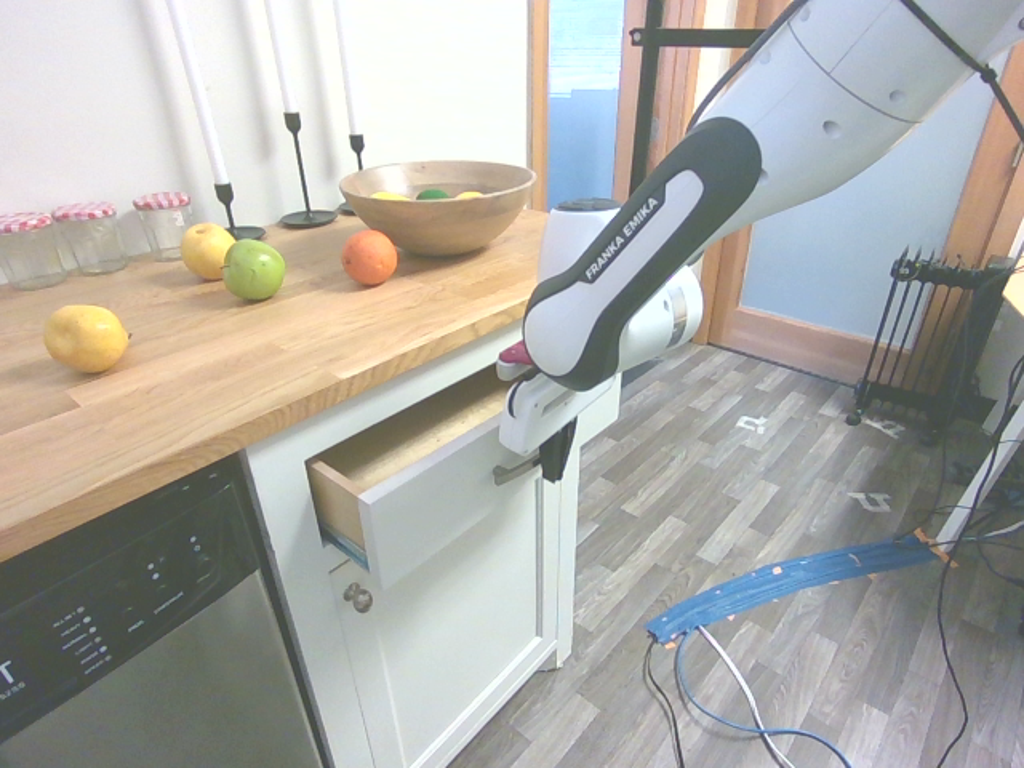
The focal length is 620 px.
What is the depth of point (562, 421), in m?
0.712
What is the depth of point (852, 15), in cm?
36.7
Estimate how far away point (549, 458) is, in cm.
76.3
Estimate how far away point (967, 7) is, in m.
0.340
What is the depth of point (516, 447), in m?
0.662
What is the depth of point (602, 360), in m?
0.505
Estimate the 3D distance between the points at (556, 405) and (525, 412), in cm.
5.7
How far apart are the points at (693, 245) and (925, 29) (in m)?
0.170
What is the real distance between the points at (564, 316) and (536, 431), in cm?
19.1
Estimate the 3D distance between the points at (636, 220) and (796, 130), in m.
0.116
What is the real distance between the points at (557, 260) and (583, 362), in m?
0.139
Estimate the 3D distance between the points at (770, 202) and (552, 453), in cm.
41.2
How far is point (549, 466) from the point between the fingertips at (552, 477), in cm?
2.9
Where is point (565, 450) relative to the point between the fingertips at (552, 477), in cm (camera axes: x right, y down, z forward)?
1.4, -3.7, -2.6
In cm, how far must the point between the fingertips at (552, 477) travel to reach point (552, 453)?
5.4
